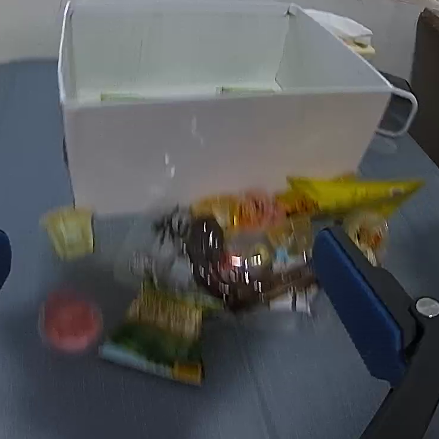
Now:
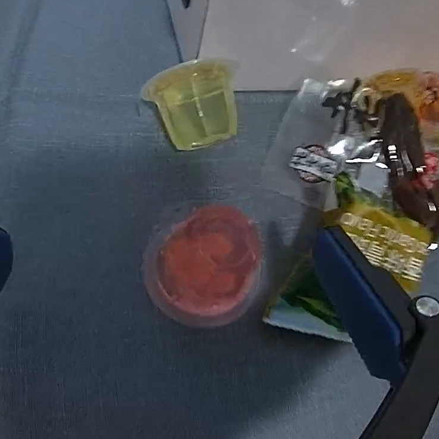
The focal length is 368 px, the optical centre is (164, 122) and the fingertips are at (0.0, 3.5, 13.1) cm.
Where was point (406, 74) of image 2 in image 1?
[226, 196]
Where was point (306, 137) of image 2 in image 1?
[139, 249]
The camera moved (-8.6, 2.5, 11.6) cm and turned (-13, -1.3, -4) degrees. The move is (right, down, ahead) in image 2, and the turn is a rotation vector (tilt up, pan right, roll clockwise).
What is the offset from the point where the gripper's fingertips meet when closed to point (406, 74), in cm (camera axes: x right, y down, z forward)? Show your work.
Match in image 1: (226, 196)
Lens distortion: too large to triangulate
Depth ~ 17.9 cm
Right of the camera ~ 14.1 cm
Down from the camera ~ -2.8 cm
Offset = (right, down, depth) - fingertips = (14.1, -2.8, 17.9) - (0.0, 3.5, 13.1) = (14.1, -6.3, 4.8) cm
Would the fingertips close on that exact spot? no
